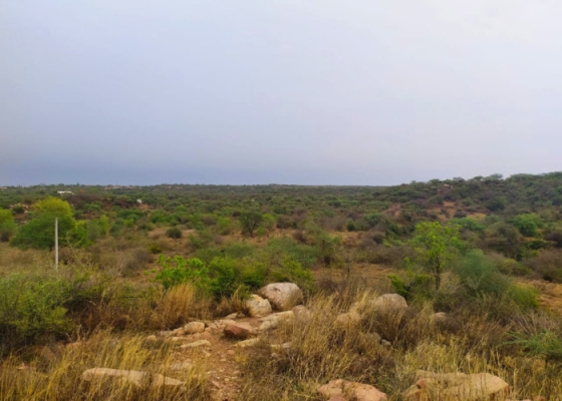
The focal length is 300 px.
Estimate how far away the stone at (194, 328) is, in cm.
469.7
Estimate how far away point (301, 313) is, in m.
4.637
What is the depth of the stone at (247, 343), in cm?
423.4
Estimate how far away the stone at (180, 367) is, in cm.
318.4
